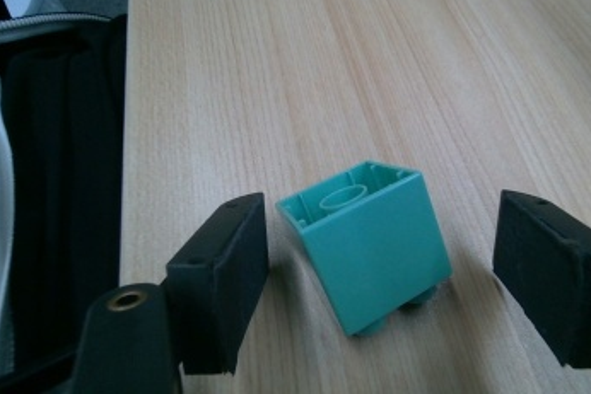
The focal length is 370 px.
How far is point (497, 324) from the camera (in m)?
0.101
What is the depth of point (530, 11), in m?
0.167
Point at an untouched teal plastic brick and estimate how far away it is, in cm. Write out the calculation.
Position in the image: (369, 244)
Edge pixels: (317, 270), (433, 209)
Apparent size = √((433 − 317)² + (270 − 209)²) = 131 px
Real size ≈ 3.1 cm
Depth = focal length × real size ÷ apparent size = 370 × 3.1 ÷ 131 = 8.8 cm
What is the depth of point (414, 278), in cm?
9.1
